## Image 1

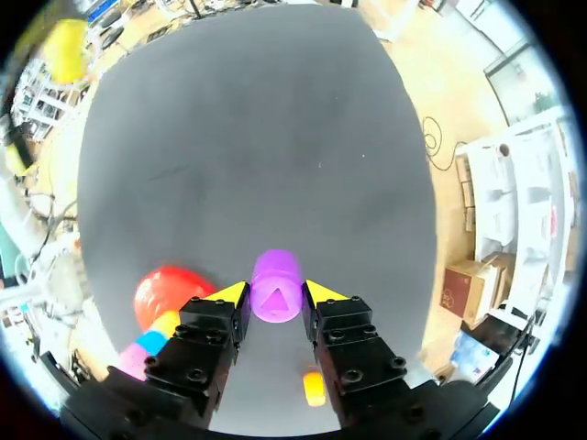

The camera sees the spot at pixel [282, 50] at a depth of 22.0cm.
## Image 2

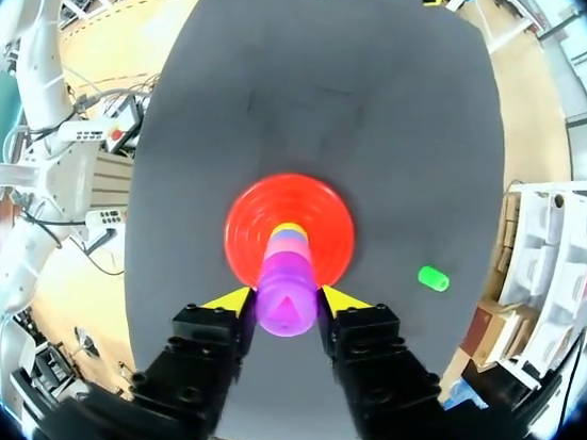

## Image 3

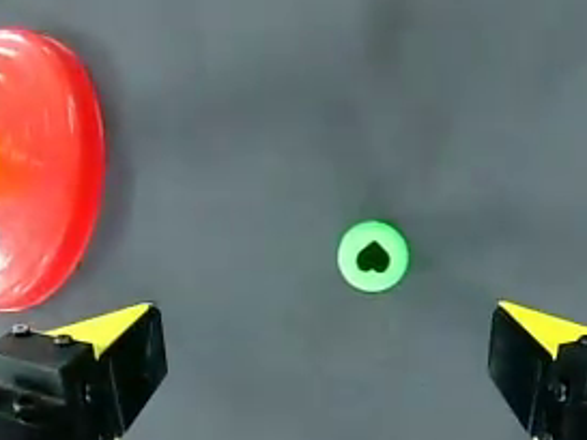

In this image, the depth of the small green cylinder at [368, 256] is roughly 16.5cm.
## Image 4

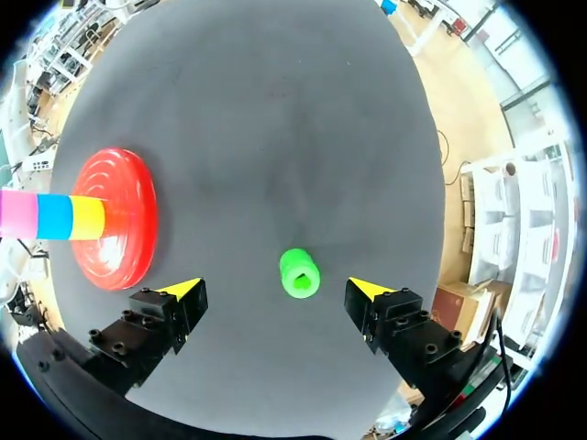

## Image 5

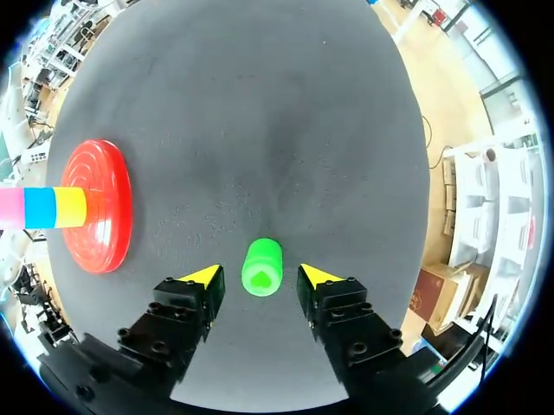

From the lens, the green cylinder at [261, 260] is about 10.6cm away.
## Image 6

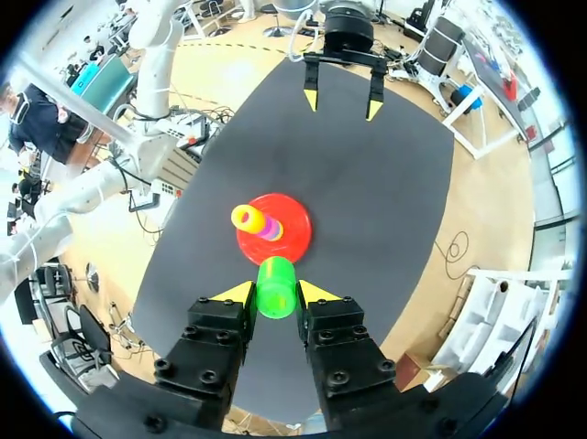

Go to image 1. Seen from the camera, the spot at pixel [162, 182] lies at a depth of 23.3cm.
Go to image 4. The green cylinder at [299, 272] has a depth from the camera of 11.8cm.
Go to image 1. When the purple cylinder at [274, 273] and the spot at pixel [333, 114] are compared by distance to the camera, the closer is the purple cylinder at [274, 273].
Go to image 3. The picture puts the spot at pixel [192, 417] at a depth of 22.1cm.
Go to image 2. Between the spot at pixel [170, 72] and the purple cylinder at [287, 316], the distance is 40.4cm.
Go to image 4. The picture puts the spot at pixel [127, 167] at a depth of 15.1cm.
